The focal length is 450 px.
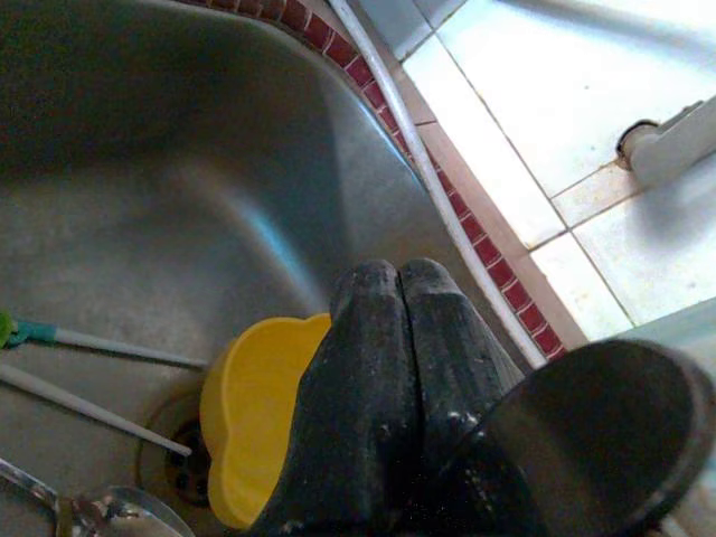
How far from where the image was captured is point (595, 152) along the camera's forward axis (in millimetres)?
330

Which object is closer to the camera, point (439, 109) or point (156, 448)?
point (156, 448)

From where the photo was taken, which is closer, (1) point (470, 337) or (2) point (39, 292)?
(1) point (470, 337)

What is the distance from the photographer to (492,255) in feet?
1.017

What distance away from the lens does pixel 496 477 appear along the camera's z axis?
0.180 ft

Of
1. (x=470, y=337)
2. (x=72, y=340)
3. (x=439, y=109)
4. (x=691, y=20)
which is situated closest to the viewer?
(x=470, y=337)

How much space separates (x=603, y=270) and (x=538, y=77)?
0.516 ft

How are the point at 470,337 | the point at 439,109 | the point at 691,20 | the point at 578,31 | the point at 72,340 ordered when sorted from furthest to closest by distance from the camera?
1. the point at 439,109
2. the point at 578,31
3. the point at 691,20
4. the point at 72,340
5. the point at 470,337

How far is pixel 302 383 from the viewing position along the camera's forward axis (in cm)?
6.3

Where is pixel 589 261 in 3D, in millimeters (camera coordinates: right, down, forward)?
(184, 1, 353)

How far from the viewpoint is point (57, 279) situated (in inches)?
9.35

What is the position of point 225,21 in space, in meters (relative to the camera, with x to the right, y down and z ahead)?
(-0.071, -0.127, 0.237)

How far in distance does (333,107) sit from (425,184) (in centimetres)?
8.0

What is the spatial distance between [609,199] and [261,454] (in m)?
0.300

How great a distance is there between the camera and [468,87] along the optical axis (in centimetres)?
35.3

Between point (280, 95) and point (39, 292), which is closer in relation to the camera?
point (39, 292)

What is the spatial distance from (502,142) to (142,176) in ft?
0.871

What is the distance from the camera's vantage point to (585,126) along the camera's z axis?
328 millimetres

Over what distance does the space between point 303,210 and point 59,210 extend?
15.0 cm

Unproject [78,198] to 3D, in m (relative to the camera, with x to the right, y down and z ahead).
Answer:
(-0.161, -0.035, 0.255)

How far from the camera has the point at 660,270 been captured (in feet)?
1.099

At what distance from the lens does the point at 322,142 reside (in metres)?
0.307

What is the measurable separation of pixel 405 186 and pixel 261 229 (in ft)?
0.370
